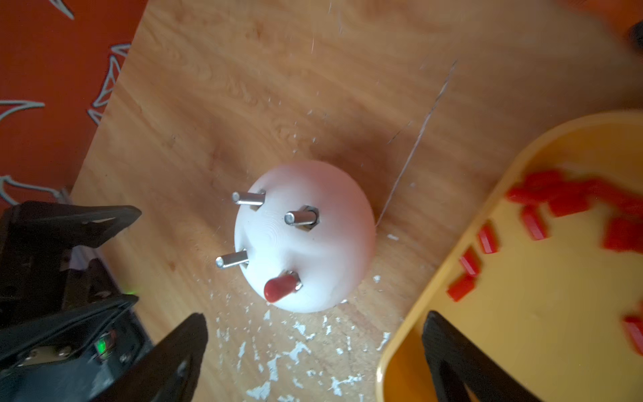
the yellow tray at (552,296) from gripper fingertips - 20.8 cm
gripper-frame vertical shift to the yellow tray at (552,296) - 5.9 cm down
